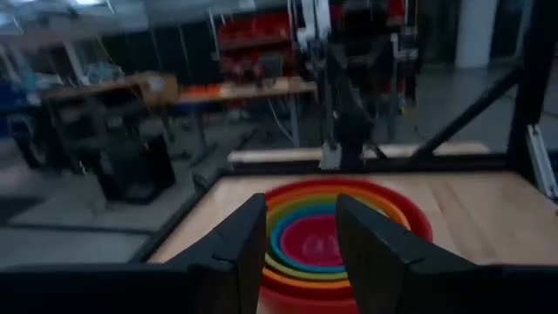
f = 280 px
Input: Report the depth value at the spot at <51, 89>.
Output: 123.2 in.
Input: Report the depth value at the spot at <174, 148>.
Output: 149.9 in.
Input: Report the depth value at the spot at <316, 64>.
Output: 18.2 in.
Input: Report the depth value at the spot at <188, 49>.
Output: 150.0 in.
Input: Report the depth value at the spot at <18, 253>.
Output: 82.2 in.
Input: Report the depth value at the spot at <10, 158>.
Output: 151.3 in.
